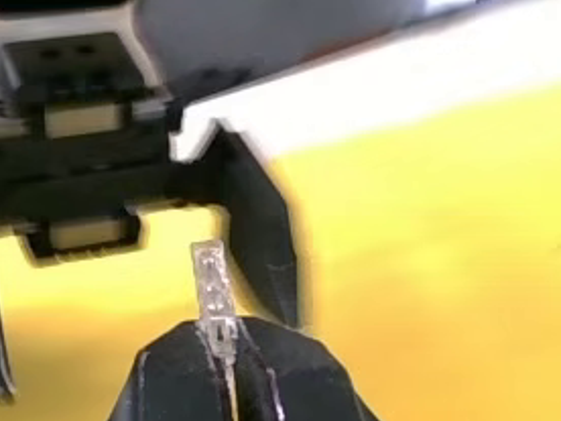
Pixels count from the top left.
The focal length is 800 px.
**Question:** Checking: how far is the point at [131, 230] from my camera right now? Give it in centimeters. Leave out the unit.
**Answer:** 24.5

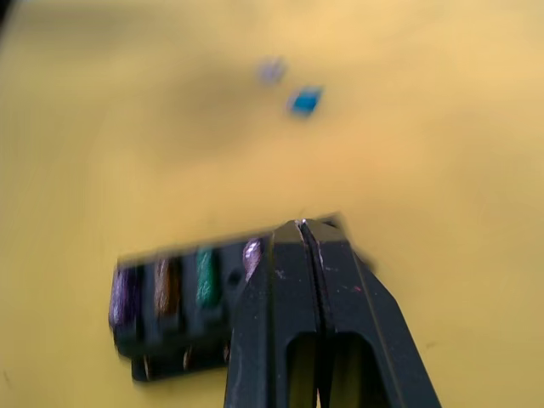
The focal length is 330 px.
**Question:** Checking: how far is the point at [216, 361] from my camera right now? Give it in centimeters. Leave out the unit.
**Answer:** 13.0

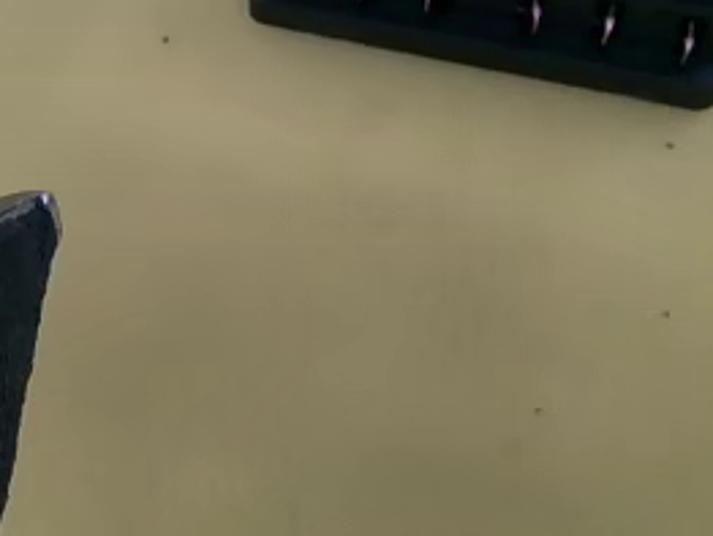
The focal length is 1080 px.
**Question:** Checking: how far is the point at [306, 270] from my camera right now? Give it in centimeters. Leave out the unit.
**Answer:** 18.4

